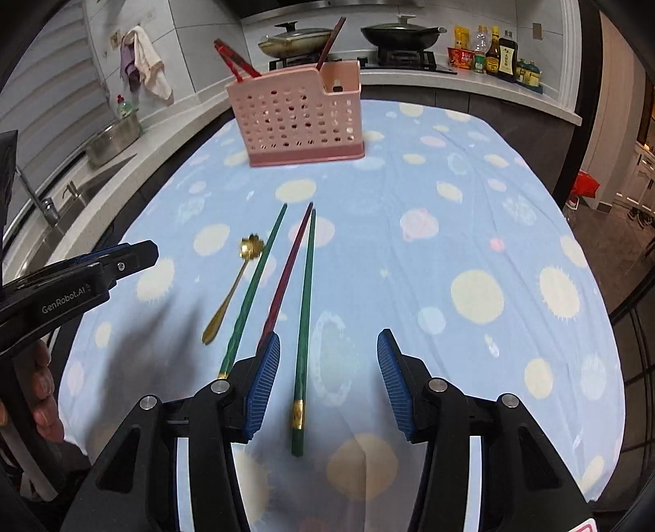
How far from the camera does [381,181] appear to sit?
11.75 inches

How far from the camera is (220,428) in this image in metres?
0.057

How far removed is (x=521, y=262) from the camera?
0.203 m

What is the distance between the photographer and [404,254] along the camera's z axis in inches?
8.89

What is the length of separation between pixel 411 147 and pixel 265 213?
0.253 metres

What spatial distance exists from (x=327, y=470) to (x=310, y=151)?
0.373 meters

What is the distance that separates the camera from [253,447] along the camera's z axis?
141 mm

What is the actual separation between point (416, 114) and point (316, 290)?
456 millimetres

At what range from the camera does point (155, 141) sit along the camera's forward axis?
0.478 m

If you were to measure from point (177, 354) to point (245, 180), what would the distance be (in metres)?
0.261

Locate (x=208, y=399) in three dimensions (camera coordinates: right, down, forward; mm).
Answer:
(-39, 40, 68)

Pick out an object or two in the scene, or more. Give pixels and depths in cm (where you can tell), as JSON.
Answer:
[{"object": "dark red chopstick", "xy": [288, 266], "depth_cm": 23.4}, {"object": "gold spoon", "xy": [233, 286], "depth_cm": 22.9}, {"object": "steel pot", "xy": [112, 138]}, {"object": "pink perforated utensil holder", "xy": [301, 119], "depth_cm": 29.7}, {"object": "sink", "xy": [80, 204]}]

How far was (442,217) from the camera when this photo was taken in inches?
9.82

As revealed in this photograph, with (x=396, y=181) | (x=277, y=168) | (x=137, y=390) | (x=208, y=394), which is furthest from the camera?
(x=277, y=168)

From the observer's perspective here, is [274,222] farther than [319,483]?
Yes

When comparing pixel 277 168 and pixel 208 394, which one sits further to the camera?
pixel 277 168

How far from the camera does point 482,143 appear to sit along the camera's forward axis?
361 mm

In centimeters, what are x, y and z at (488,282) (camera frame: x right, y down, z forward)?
(14.3, 0.6, 19.6)
